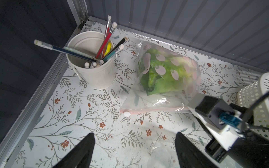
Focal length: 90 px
How much farther forward along the gripper's axis is the pencil cup @ <95, 77> than the fingertips?
Answer:
Around 14 centimetres to go.
sideways + vertical offset from gripper axis to the pencil cup @ <95, 77>
Answer:
Shift 9 centimetres left and 0 centimetres up.
